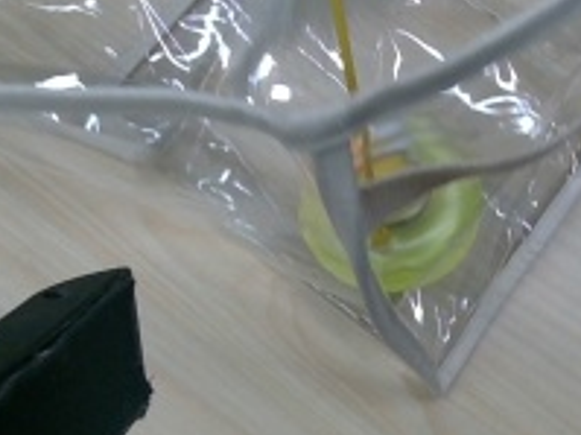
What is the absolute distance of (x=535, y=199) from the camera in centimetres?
33.3

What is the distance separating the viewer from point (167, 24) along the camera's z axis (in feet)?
1.247

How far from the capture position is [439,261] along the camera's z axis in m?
0.314

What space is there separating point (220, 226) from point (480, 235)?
0.139 metres

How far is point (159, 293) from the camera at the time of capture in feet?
1.119

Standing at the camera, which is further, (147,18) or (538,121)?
(147,18)

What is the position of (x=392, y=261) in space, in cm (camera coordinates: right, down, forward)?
(5.0, 2.1, 30.4)

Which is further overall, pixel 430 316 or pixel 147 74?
pixel 147 74

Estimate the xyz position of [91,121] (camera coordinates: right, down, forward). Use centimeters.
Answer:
(-10.5, -5.1, 36.7)

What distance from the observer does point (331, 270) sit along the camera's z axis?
33.3cm

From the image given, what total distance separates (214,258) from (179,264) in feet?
0.060

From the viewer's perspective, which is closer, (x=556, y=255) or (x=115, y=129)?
(x=556, y=255)

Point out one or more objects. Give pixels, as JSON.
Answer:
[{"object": "ring", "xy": [410, 235]}]

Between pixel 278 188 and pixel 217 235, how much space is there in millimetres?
41

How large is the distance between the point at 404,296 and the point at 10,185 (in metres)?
0.216

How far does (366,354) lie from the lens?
0.325 metres

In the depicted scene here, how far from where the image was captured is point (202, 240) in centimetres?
34.7

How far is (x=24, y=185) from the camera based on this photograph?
1.190ft
